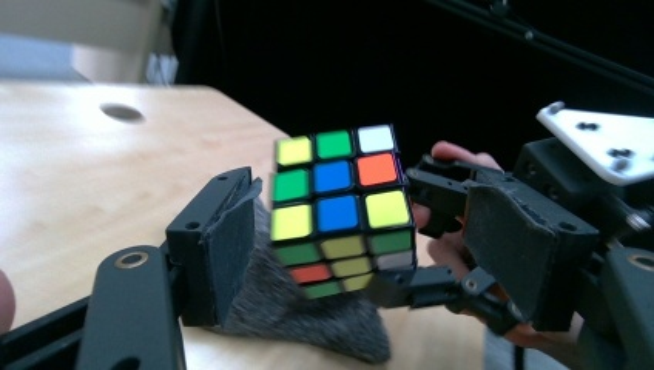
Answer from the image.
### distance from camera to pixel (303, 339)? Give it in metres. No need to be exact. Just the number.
0.25

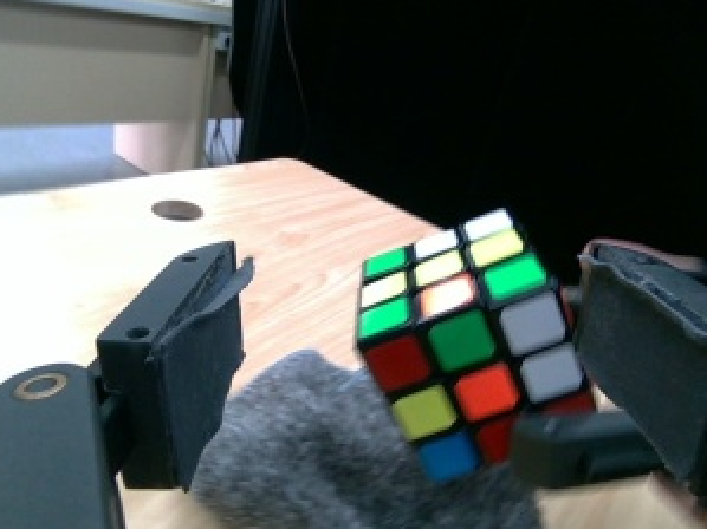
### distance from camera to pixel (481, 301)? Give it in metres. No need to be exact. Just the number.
0.15

